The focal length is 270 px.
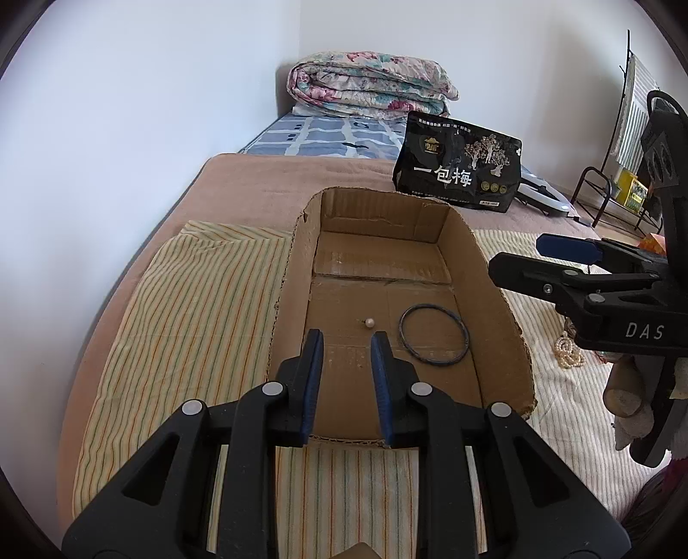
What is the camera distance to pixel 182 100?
1.092ft

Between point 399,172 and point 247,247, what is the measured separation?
281mm

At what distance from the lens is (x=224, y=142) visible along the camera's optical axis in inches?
21.63

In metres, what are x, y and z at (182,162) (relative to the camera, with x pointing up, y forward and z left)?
(0.200, 0.388, 0.298)

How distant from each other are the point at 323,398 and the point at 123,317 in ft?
0.75

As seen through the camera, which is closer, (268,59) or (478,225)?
(478,225)

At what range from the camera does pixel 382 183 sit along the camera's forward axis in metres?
0.47

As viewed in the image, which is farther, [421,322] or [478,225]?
[478,225]

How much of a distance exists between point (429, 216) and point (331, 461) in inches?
11.09

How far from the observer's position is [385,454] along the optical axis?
158 mm

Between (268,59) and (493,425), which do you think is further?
(268,59)

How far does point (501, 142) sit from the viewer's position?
1.238 feet

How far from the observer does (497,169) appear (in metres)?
0.40

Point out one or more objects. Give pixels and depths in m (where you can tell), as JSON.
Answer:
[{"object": "folded floral quilt", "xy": [370, 86], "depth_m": 0.918}, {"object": "open cardboard box", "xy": [499, 297], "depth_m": 0.198}, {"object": "black snack bag", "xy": [458, 172], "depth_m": 0.408}, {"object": "small pearl earring", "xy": [369, 321], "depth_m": 0.236}, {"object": "metal rack", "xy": [606, 182]}, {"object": "dark blue bangle", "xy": [433, 336]}]

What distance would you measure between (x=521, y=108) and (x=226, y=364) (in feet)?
6.83

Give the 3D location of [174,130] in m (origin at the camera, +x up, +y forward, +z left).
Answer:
(0.243, 0.339, 0.294)

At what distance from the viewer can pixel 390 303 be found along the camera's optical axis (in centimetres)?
25.6

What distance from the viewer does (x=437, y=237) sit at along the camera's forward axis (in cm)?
32.7
